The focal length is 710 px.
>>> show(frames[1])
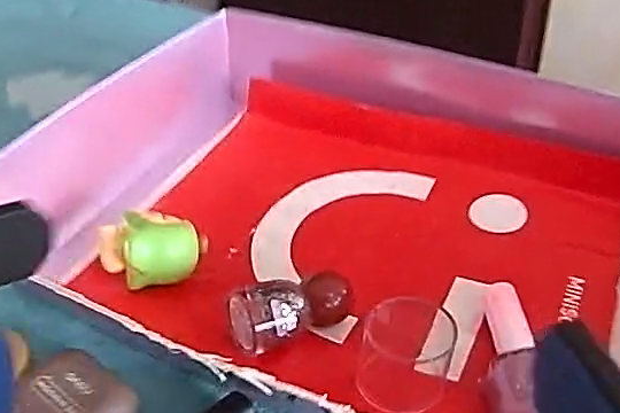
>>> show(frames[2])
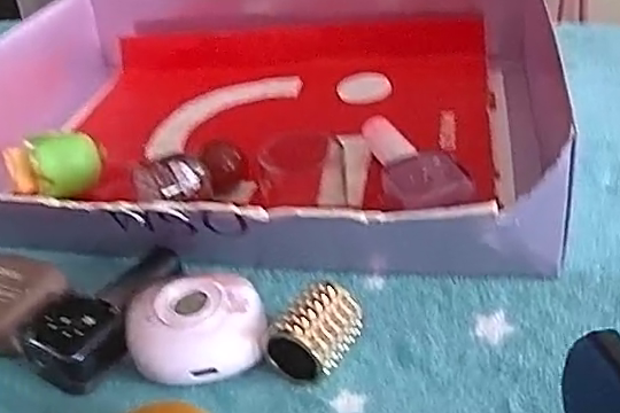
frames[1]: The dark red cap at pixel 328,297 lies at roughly 30.2 cm from the camera.
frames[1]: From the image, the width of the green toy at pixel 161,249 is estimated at 4.8 cm.
